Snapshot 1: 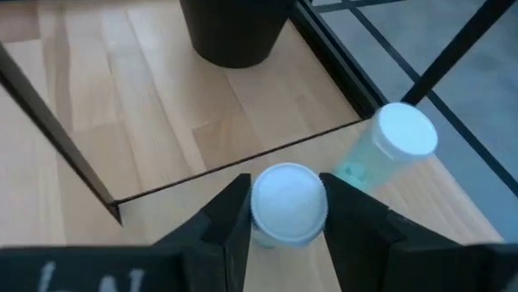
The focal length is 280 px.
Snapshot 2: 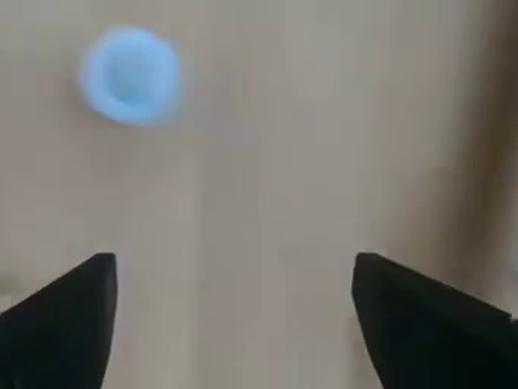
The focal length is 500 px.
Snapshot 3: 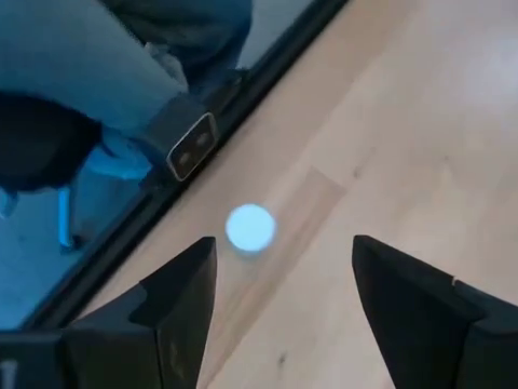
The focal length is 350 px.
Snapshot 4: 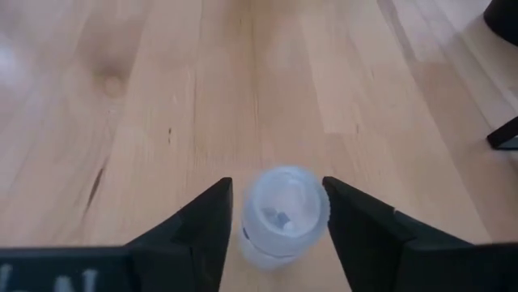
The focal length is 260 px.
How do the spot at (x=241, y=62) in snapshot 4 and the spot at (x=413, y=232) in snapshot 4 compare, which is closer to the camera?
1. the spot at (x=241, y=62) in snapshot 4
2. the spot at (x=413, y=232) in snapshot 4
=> 2. the spot at (x=413, y=232) in snapshot 4
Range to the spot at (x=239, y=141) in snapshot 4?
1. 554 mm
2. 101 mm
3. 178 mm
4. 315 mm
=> 3. 178 mm
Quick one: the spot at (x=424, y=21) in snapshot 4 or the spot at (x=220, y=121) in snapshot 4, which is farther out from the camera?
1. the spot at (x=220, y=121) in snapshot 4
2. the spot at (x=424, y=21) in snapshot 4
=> 2. the spot at (x=424, y=21) in snapshot 4
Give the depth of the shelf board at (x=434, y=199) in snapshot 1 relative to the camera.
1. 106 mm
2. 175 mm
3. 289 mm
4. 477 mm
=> 2. 175 mm
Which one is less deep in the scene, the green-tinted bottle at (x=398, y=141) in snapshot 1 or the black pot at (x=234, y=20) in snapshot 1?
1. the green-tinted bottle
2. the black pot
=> 1. the green-tinted bottle
